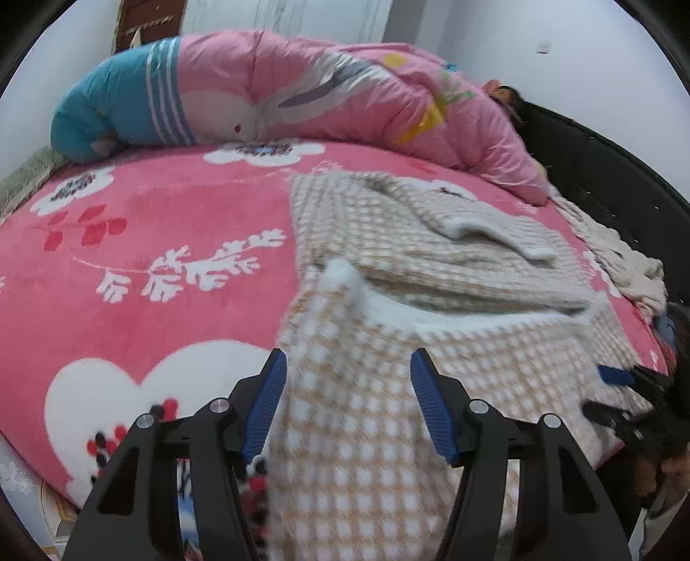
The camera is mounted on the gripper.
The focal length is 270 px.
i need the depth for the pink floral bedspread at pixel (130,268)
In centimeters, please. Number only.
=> 18.5
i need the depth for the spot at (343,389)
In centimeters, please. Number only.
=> 13.3
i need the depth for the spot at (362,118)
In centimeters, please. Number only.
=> 53.9
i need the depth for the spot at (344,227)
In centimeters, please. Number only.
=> 21.8
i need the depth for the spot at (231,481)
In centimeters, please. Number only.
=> 5.0
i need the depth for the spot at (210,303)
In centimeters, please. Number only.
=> 17.7
